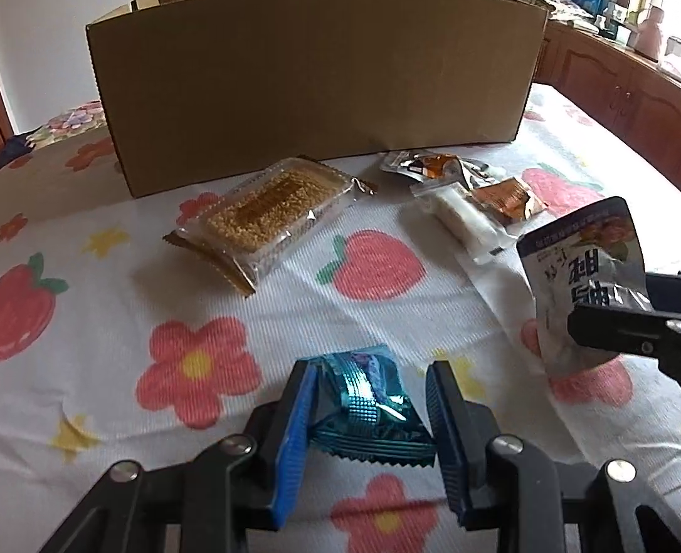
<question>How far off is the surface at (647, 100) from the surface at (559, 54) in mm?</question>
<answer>482mm.</answer>
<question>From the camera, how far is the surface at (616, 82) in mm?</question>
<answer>1014mm.</answer>
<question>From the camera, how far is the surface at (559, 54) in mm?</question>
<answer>1235mm.</answer>
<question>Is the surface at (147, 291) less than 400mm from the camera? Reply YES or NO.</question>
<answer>YES.</answer>
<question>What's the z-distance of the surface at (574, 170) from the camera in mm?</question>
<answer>267mm.</answer>
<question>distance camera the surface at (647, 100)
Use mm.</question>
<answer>913mm.</answer>
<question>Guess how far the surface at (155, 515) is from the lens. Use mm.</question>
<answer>64mm.</answer>
